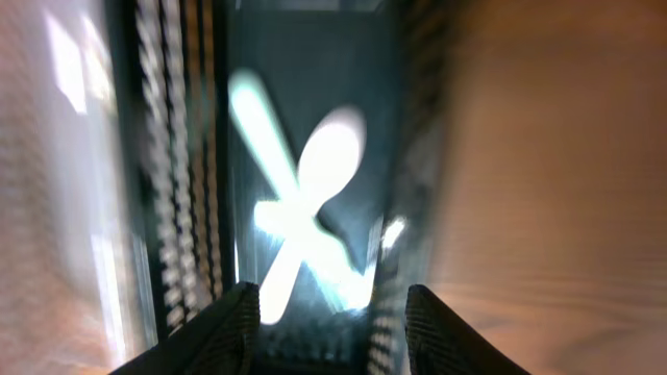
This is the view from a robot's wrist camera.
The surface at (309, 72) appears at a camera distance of 21.5 centimetres.
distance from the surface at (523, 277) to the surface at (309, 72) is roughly 20.4 centimetres
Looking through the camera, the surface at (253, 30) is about 21.2 centimetres away.
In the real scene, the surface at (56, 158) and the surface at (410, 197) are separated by 26.0 centimetres, point to point.
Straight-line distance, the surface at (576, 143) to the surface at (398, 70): 12.1 centimetres.
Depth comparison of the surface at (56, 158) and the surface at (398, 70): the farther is the surface at (56, 158).
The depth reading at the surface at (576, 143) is 21.0 centimetres.
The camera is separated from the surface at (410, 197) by 23.0 centimetres.
